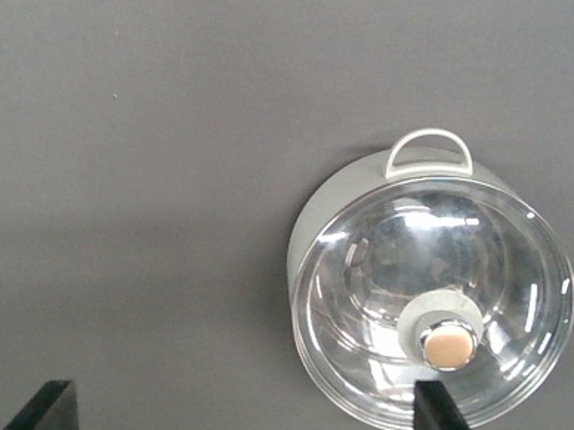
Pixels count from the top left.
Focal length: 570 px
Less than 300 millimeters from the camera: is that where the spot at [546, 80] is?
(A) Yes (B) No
(B)

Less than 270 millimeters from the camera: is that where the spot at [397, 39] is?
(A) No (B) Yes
(A)

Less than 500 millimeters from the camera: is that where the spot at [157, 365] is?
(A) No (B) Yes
(A)

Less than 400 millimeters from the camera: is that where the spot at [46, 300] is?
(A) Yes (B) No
(B)

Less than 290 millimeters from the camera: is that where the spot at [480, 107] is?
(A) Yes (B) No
(B)

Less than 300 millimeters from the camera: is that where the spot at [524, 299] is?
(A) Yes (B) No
(B)

